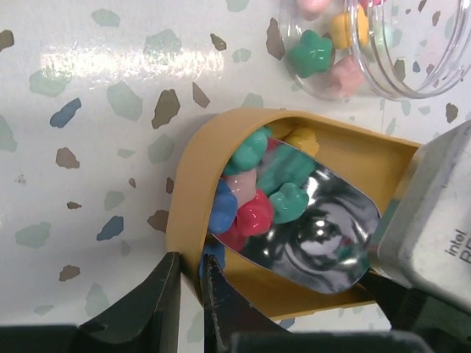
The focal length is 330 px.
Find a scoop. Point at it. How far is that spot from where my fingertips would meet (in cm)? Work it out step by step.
Where the fingertips would meet: pixel (192, 260), depth ≈ 14.8 cm
Scoop: pixel (317, 250), depth ≈ 17.7 cm
Forward = object depth - fingertip depth = 17.7 - 14.8 = 2.9 cm
Right of the fingertips ≈ 6.5 cm
Down from the fingertips ≈ -0.1 cm
Straight-line distance = sqrt(forward^2 + right^2 + down^2) = sqrt(2.9^2 + 6.5^2 + (-0.1)^2) = 7.1 cm
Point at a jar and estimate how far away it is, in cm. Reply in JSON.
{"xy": [396, 42], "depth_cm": 22.3}
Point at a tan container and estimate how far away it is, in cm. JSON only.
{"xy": [371, 160], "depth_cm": 22.2}
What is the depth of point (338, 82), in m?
0.188
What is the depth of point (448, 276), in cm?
6.6
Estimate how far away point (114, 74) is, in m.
0.148
